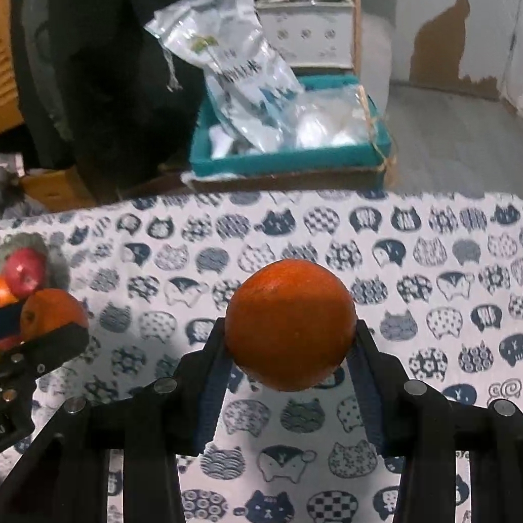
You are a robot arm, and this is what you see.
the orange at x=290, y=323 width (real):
0.04 meters
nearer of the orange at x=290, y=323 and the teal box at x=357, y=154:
The orange
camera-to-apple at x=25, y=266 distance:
0.28 meters
